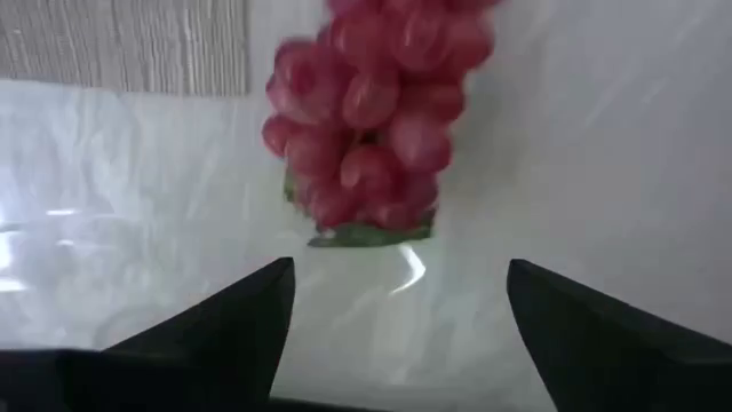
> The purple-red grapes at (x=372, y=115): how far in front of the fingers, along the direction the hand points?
0.8 cm
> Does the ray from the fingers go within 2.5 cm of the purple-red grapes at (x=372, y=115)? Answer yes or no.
no
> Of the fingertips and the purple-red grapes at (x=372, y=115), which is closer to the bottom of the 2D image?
the fingertips
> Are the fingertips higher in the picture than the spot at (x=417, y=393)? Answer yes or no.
yes
